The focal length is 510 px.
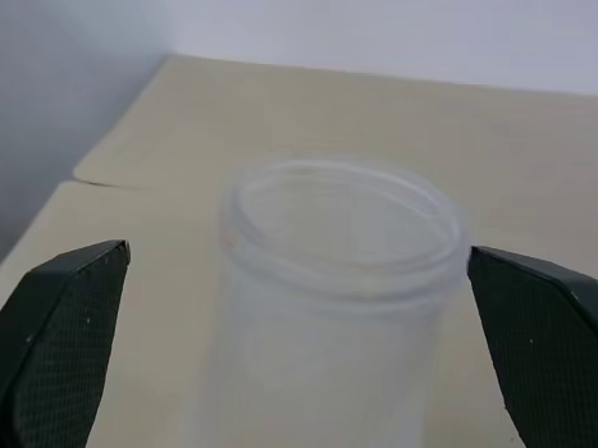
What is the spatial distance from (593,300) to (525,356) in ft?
0.050

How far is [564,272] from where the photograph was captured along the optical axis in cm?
8.3

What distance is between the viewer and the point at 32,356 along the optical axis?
5.9 cm

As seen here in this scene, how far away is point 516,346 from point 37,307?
0.075m

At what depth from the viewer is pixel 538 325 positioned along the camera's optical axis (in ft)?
0.262

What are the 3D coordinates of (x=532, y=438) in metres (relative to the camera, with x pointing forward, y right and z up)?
(0.081, 0.037, -0.034)

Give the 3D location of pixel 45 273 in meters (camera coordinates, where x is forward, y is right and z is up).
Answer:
(0.073, -0.038, -0.007)

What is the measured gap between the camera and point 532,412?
0.265ft

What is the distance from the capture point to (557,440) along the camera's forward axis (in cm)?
7.4

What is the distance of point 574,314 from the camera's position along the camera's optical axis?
0.072 metres

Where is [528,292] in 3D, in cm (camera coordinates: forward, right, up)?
(8.3, 3.7, -1.1)

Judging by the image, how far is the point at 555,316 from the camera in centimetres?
7.6

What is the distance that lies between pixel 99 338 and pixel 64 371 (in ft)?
0.045

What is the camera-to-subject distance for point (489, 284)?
0.097 metres

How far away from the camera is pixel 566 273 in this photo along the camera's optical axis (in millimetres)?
82
